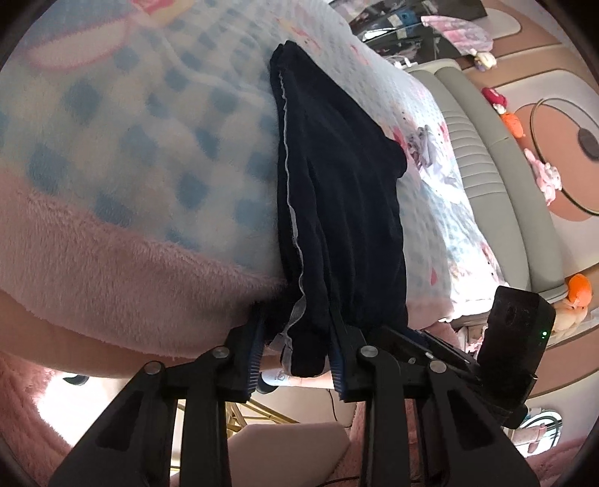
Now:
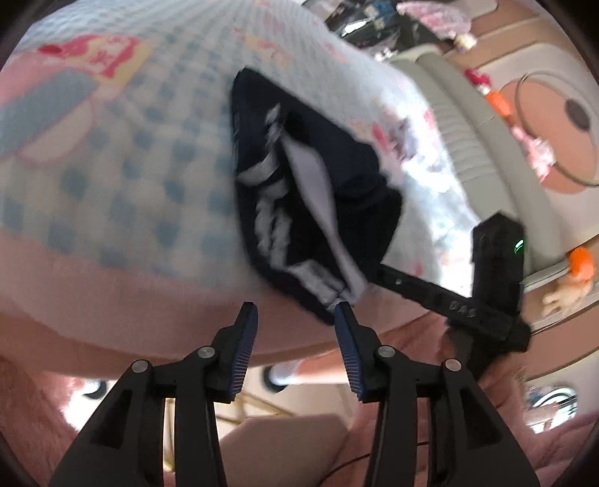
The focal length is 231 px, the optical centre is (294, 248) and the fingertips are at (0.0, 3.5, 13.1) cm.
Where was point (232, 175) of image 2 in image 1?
[276, 141]
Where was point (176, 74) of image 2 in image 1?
[217, 30]
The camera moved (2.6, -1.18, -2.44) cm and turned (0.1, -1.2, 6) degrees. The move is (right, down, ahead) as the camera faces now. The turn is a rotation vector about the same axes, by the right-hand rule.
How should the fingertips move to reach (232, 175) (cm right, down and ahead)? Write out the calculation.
Same point in image 1: (276, 141)
Lens distortion: small
With the camera's turn undone = (276, 141) rotated by (-0.1, 1.2, -6) degrees = (270, 144)
Disparity in x = 270 − 232 = 38 px
Pixels from centre = 270 − 294 = -24 px
Depth = (focal length × move right − pixels from centre × move ahead) / disparity = (231 × 2.6 − (-24) × (-2.44)) / 38 = (600.6 − 58.56) / 38 = 542.04 / 38 = 14.3 cm
Right of the camera ≈ -4.0 cm
Down from the camera ≈ -4.8 cm
Offset = (right, down, depth) − fingertips = (-4.0, -4.8, 14.3) − (0.0, 3.5, 13.1) = (-4.0, -8.3, 1.2) cm
Between the fingers? no
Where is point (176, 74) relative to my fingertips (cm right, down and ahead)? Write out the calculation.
Same point in image 1: (217, 30)
Lens distortion: too large to triangulate
Depth by eye ≈ 13.8 cm
Right of the camera ≈ -10.2 cm
Down from the camera ≈ -15.1 cm
Offset = (right, down, depth) − fingertips = (-10.2, -15.1, 13.8) − (0.0, 3.5, 13.1) = (-10.2, -18.6, 0.7) cm
Between the fingers? no
